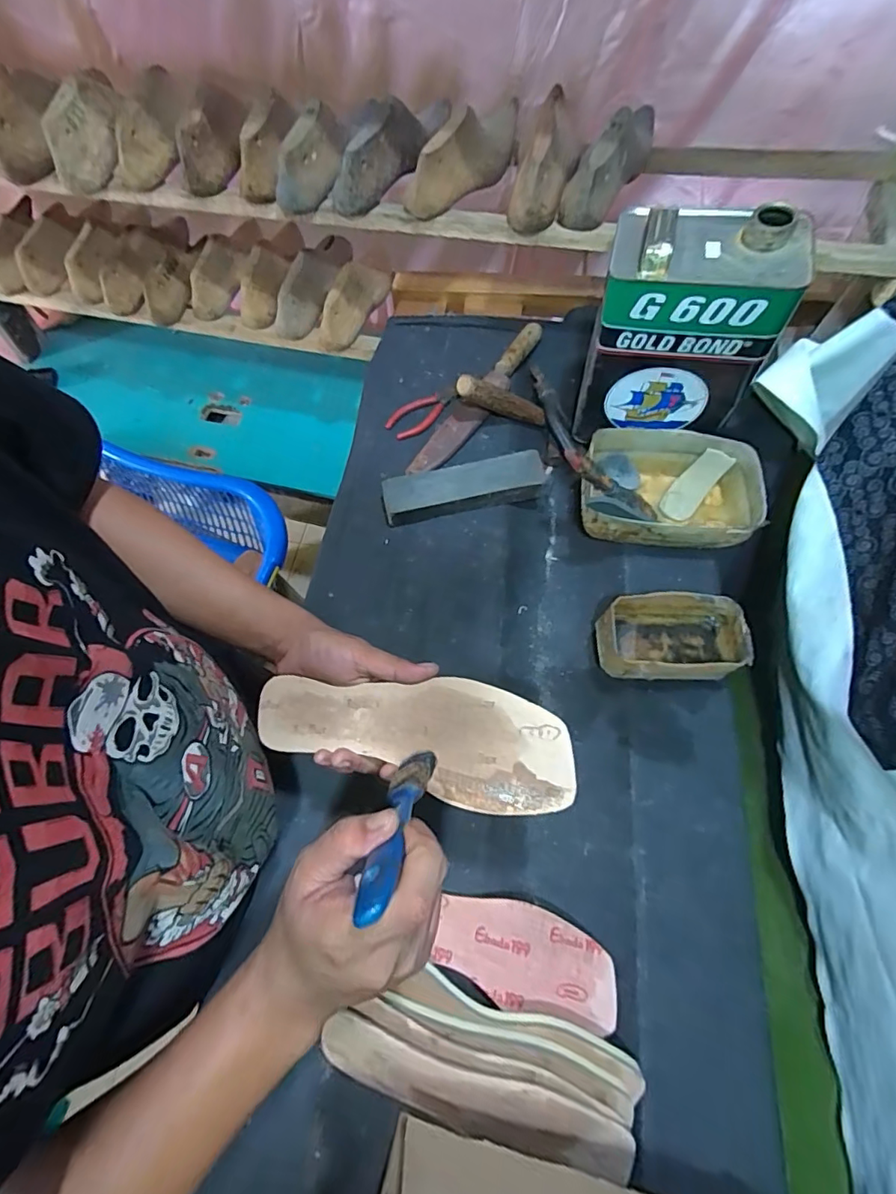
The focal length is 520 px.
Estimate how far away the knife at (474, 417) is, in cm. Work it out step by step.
Opposite edges: (541, 326), (416, 473)
Actual size across the view ≈ 26.2 cm
Size in the image = √((541 - 416)² + (473 - 326)²) = 193 px
Depth = focal length × actual size / size in the image = 520 × 26.2 / 193 = 70.6 cm
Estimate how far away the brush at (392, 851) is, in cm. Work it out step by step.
Opposite edges: (420, 752), (361, 929)
Actual size across the view ≈ 10.9 cm
Size in the image = √((420 - 361)² + (929 - 752)²) = 187 px
Depth = focal length × actual size / size in the image = 520 × 10.9 / 187 = 30.3 cm
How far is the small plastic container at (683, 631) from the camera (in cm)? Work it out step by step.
Opposite edges: (595, 636), (751, 636)
Actual size across the view ≈ 15.7 cm
Size in the image = 751 - 595 = 156 px
Depth = focal length × actual size / size in the image = 520 × 15.7 / 156 = 52.3 cm
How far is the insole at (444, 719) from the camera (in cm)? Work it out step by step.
Opposite edges: (265, 684), (576, 781)
Actual size across the view ≈ 24.9 cm
Size in the image = √((576 - 265)² + (781 - 684)²) = 326 px
Depth = focal length × actual size / size in the image = 520 × 24.9 / 326 = 39.7 cm
